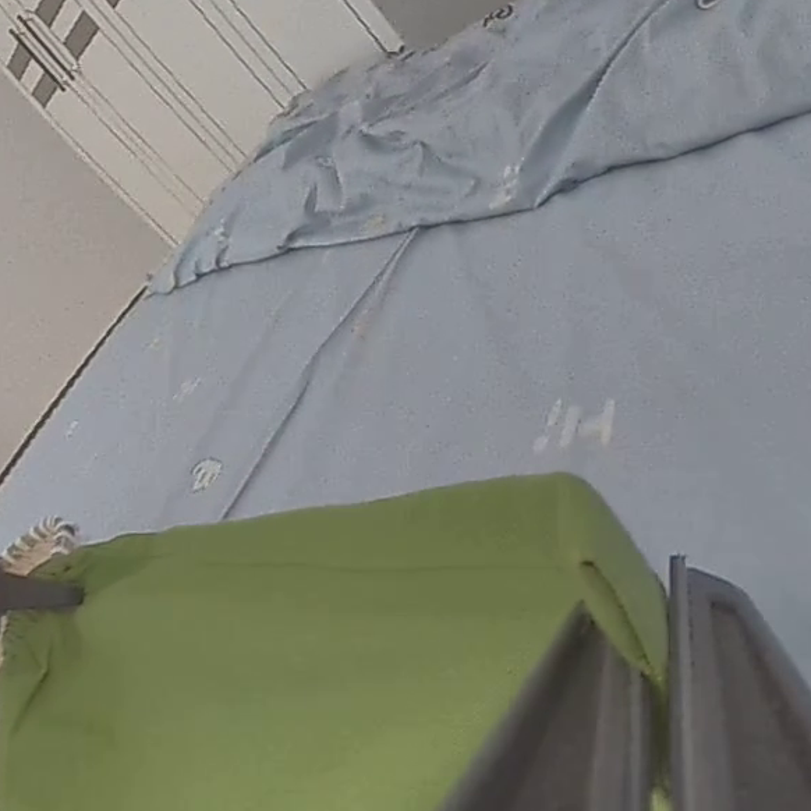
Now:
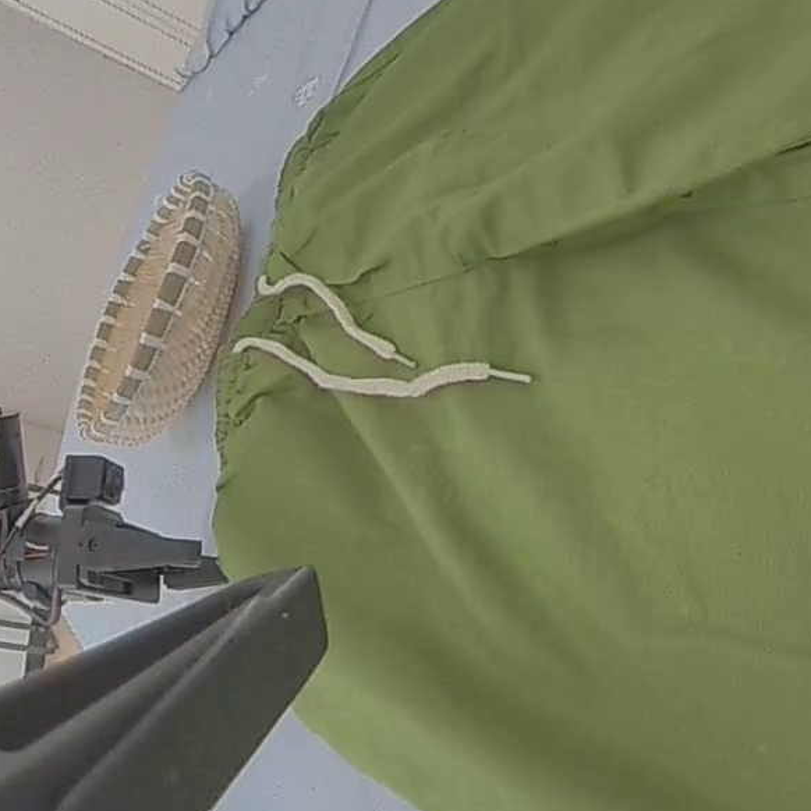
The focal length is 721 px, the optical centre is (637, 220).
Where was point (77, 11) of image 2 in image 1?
[96, 141]
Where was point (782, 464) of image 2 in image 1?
out of view
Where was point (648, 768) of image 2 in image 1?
out of view
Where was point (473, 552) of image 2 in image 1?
out of view
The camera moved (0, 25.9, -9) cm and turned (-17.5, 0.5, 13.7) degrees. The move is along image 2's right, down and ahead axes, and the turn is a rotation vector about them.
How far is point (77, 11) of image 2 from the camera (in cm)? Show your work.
In image 1: (96, 141)
Lens distortion: too large to triangulate
Depth ≈ 188.8 cm
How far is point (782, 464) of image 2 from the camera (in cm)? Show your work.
In image 1: out of view, so can't triangulate
Depth ≈ 21.3 cm
